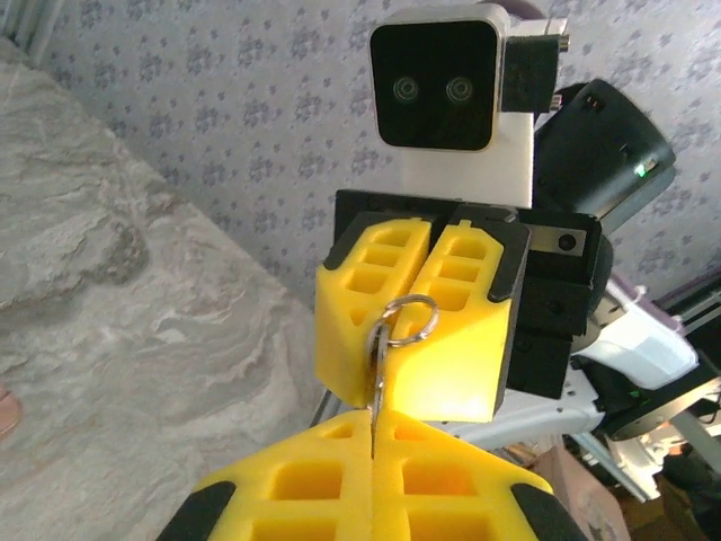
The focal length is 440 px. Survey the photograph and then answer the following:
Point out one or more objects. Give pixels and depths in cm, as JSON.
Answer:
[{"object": "thin metal key", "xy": [377, 378], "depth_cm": 9.6}]

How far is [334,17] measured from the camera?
1.995 feet

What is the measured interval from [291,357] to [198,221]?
25.8cm

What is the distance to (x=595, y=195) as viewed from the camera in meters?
0.207

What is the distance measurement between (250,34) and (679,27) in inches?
22.10

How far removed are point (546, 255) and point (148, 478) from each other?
0.402m

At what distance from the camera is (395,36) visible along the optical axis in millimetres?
139

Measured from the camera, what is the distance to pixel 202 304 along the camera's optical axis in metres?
0.576

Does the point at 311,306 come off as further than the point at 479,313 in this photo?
Yes

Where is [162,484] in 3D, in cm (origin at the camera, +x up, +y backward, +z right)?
(-19.5, -40.1, -18.6)

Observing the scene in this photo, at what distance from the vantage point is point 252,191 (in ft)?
2.416

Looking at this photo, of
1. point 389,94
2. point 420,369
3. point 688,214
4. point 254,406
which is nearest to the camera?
point 420,369

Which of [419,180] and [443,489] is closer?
[443,489]

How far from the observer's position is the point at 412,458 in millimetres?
70

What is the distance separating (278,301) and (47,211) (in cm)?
31.9

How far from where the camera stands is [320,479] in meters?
0.071

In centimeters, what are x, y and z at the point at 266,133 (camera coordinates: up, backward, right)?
(21.6, -69.3, -15.6)

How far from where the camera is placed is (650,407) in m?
0.412
